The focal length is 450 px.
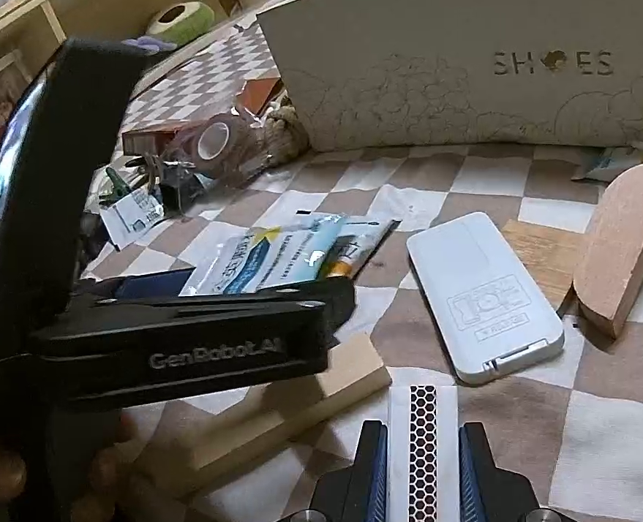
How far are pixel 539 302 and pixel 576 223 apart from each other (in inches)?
2.73

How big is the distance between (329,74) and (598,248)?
0.21 meters

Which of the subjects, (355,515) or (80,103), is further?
(80,103)

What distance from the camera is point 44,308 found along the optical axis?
0.331ft

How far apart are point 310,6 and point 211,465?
0.830 feet

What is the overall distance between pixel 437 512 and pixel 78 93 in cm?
13.9

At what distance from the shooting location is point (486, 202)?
0.21 metres

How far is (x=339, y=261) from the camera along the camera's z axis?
0.20 m

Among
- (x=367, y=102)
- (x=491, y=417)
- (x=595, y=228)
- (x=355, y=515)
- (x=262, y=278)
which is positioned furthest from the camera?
(x=367, y=102)

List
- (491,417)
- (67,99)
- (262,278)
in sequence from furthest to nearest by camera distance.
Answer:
(262,278)
(491,417)
(67,99)

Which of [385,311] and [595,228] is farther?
[385,311]

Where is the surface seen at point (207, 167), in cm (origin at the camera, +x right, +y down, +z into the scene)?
(-8.3, -6.8, 31.4)

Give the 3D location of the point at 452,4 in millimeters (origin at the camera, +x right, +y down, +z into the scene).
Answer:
(60, -139, 205)

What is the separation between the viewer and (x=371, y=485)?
0.09 meters

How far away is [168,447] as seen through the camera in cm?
15.6

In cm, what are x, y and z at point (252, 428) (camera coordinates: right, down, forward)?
(-2.5, 5.6, 14.7)

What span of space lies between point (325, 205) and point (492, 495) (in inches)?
8.22

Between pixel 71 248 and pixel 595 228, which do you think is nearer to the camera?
pixel 71 248

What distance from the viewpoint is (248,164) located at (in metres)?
0.31

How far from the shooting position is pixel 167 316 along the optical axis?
11.2 cm

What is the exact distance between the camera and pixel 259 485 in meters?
0.14

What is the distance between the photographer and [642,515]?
0.08m

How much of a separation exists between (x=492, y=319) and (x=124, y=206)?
31.5 centimetres
